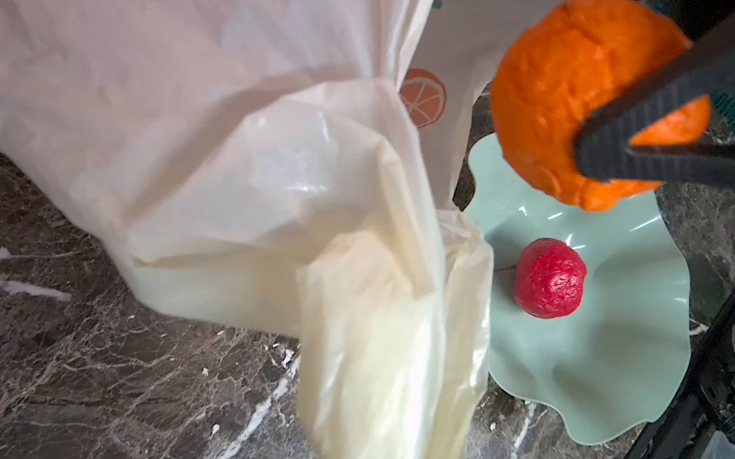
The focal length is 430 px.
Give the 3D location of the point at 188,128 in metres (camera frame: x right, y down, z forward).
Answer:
(-0.035, -0.018, 0.085)

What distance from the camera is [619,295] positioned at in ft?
1.209

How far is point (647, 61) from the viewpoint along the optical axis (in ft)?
0.395

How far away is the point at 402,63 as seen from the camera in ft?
0.316

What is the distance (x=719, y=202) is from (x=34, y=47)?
654 millimetres

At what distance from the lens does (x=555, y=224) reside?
386mm

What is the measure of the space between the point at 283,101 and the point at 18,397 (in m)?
0.242

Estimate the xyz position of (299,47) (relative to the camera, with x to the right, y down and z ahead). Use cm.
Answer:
(-1.4, -3.6, 9.3)

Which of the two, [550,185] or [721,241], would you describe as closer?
[550,185]

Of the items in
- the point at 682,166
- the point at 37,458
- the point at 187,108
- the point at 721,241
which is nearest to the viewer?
the point at 187,108

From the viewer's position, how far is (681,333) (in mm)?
336

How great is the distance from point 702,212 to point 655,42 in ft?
1.604

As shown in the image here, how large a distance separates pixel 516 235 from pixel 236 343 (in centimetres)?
24.2

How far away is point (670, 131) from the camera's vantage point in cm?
12.0

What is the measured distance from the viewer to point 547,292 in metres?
0.310

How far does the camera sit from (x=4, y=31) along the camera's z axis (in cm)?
9.2

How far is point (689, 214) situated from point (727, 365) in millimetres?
157

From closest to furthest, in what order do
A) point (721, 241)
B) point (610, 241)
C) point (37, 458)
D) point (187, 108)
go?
point (187, 108), point (37, 458), point (610, 241), point (721, 241)

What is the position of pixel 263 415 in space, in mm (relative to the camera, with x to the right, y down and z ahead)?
(-63, 106, 264)

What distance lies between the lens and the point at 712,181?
12.2 cm

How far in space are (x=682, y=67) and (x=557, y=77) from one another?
0.099ft

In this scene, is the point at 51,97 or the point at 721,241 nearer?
the point at 51,97

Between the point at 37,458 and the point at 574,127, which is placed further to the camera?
the point at 37,458
